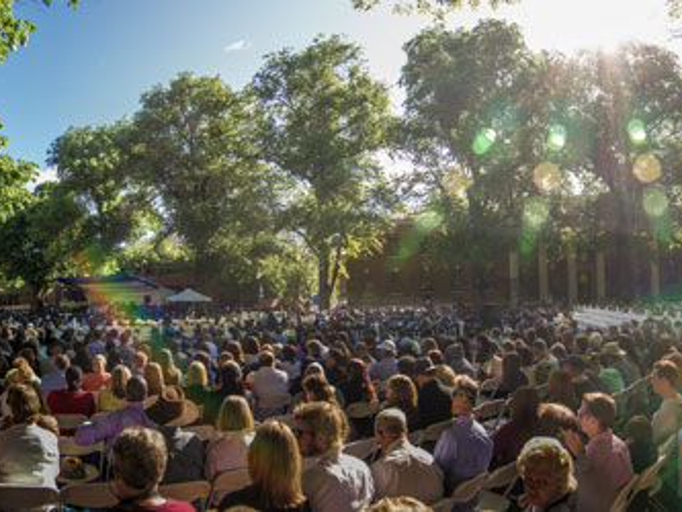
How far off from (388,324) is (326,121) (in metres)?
21.8

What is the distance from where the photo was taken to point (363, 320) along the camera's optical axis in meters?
27.2

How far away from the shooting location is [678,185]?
3980 centimetres

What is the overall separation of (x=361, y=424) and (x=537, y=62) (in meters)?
34.0

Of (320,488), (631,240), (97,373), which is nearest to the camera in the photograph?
(320,488)

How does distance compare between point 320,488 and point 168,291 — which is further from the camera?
point 168,291

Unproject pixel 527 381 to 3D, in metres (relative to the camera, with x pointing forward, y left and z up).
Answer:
(9.35, -2.16, -1.47)

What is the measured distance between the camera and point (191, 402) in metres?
7.97

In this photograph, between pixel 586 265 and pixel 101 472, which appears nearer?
pixel 101 472

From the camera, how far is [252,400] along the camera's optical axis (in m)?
9.55

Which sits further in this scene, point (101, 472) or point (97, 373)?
point (97, 373)

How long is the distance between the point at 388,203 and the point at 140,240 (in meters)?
18.8

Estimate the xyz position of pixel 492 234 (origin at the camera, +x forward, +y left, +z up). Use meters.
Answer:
(38.37, -7.18, 1.03)

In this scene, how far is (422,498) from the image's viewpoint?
497 cm

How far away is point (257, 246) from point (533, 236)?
15.8 metres

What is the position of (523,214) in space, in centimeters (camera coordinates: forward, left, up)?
(3789, -857, 199)

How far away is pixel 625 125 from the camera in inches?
1483

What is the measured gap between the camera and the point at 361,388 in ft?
28.7

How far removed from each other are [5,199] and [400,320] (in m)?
12.3

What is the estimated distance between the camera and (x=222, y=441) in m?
5.56

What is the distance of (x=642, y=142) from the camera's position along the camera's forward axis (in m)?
38.1

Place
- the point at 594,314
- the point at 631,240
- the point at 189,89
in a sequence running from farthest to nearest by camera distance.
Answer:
the point at 189,89, the point at 631,240, the point at 594,314

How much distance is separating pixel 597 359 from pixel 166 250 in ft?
161
